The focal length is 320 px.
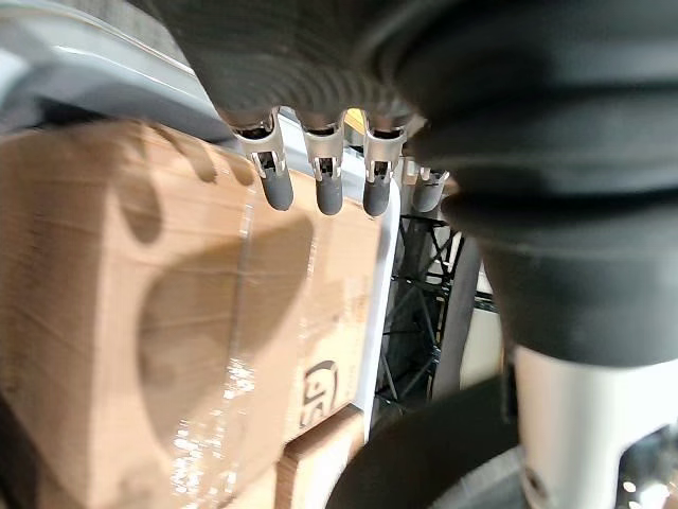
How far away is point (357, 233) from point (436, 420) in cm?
25.0

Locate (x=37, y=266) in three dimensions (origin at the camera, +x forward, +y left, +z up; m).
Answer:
(0.138, 0.135, -0.001)

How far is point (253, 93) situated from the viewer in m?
0.09

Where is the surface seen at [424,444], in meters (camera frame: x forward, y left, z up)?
(0.117, -0.027, -0.066)

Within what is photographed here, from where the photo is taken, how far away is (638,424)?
53mm

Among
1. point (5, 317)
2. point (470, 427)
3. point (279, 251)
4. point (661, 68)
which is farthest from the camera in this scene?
point (279, 251)

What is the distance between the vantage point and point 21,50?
12.3 cm

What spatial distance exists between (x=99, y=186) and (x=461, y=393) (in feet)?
0.53

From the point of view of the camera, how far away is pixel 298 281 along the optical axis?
0.27 meters

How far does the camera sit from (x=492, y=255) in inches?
2.34

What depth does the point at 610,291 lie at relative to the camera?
0.05 metres

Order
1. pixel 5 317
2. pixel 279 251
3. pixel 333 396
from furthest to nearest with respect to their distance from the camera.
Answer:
1. pixel 333 396
2. pixel 279 251
3. pixel 5 317

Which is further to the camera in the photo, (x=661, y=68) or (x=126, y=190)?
(x=126, y=190)

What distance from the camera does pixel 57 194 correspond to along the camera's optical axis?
131 mm

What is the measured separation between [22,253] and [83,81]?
83 millimetres

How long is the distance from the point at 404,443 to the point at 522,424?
6.4 centimetres

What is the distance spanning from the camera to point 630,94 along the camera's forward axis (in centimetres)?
4.3

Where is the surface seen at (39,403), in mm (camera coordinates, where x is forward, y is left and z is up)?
(141, 138, -62)

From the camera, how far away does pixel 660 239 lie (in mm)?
46

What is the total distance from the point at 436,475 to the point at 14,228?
0.20 meters

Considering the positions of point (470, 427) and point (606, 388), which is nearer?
point (606, 388)

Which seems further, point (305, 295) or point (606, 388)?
point (305, 295)

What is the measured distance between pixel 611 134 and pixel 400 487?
0.12 metres
